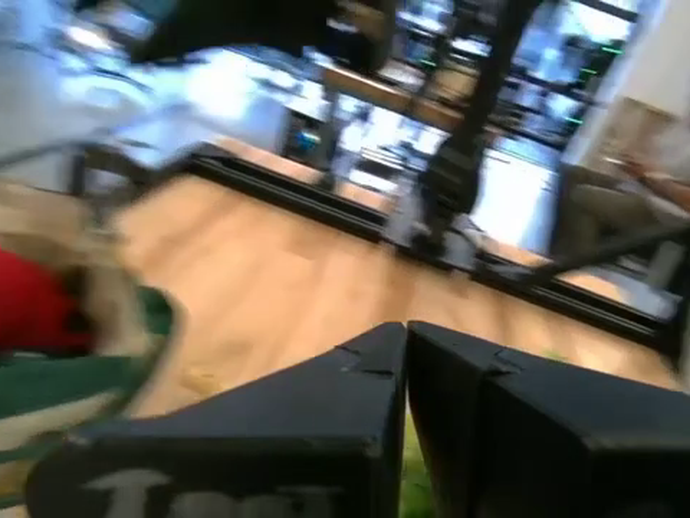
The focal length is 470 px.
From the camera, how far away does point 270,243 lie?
0.59 meters

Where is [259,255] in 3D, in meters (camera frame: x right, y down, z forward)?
(-0.101, -0.004, 0.556)

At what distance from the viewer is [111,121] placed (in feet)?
9.96

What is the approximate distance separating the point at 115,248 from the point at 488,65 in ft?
1.62

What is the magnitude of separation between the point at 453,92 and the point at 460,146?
144.6cm

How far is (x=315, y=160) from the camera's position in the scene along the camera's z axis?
2065 mm

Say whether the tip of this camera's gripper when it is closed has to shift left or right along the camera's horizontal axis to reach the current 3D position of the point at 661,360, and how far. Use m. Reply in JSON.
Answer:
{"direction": "right", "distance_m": 0.429}

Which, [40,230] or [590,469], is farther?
[40,230]

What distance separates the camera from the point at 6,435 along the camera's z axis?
0.19 metres

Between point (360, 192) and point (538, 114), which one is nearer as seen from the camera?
point (360, 192)

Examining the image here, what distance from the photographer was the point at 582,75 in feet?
6.53

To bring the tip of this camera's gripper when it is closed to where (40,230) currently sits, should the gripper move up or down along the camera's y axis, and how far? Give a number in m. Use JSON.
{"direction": "up", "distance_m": 0.036}

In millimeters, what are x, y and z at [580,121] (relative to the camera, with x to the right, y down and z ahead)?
(1036, -605, 2002)

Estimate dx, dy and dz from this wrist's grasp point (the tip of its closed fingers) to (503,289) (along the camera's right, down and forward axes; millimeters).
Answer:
(213, 24, 546)

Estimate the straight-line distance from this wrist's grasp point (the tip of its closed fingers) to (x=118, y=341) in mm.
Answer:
187

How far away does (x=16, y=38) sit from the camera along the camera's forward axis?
369.8cm

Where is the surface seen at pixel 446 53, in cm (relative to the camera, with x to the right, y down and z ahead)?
(41.4, -83.5, 188.2)

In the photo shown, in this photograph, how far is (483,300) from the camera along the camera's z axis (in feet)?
2.05

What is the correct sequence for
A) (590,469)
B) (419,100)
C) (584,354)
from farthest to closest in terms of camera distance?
1. (419,100)
2. (584,354)
3. (590,469)

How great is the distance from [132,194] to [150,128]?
111.22 inches

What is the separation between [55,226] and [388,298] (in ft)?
1.19

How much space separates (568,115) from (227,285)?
2045mm

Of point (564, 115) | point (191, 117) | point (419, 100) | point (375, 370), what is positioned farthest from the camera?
point (191, 117)

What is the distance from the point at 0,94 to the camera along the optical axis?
288.6 centimetres

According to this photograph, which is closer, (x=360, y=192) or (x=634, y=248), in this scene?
(x=634, y=248)

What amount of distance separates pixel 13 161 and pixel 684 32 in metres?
4.64

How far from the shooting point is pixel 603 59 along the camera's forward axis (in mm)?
1880
